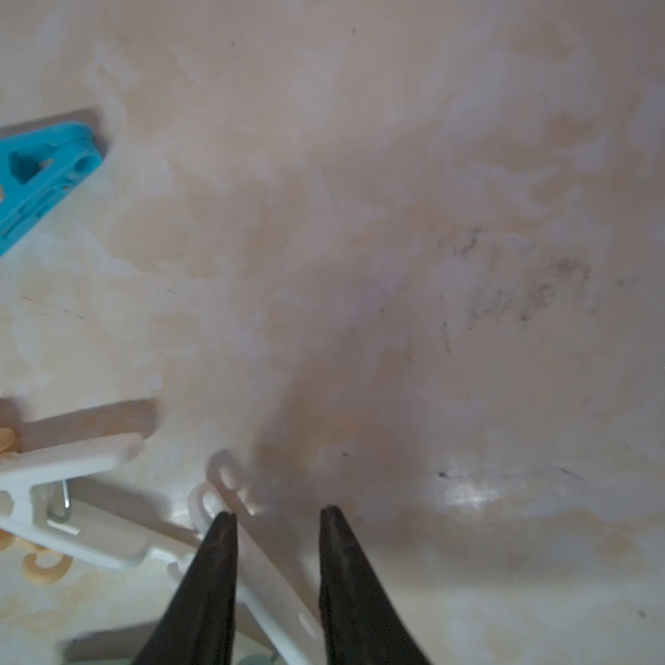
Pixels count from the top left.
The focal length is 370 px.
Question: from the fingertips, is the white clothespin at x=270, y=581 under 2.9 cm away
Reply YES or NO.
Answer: YES

